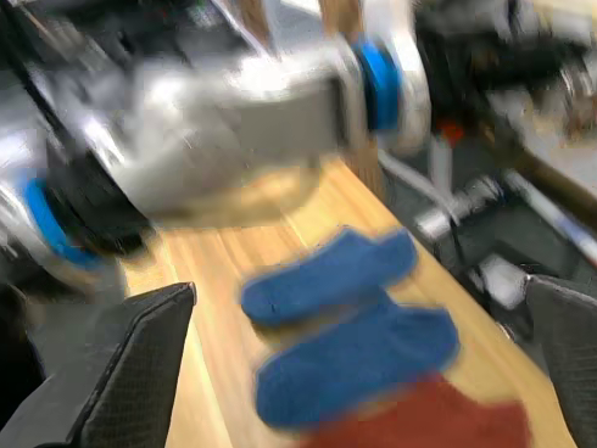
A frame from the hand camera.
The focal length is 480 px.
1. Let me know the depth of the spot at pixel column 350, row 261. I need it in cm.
Approx. 47.5 cm
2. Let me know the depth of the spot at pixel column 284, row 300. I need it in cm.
Approx. 44.8 cm
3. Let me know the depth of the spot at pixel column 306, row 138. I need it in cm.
Approx. 24.7 cm
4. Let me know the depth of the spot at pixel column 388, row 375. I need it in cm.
Approx. 37.3 cm
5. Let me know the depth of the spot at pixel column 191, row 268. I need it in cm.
Approx. 52.5 cm
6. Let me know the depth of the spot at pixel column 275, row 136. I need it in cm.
Approx. 24.0 cm
